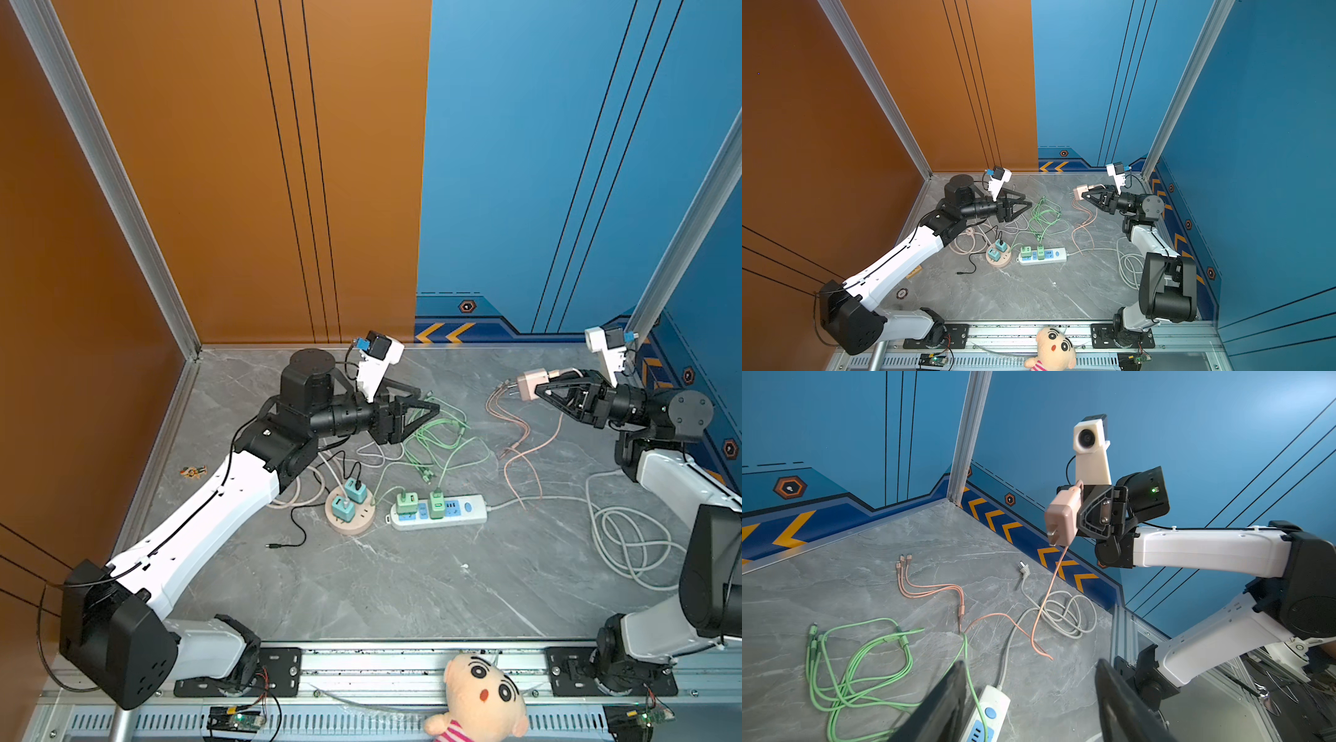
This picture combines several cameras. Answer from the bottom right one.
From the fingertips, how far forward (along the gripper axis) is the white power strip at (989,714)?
About 5.2 in.

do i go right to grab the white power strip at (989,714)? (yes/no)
No.

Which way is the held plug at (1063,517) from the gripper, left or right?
Right.

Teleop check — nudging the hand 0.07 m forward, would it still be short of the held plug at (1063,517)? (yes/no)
Yes.

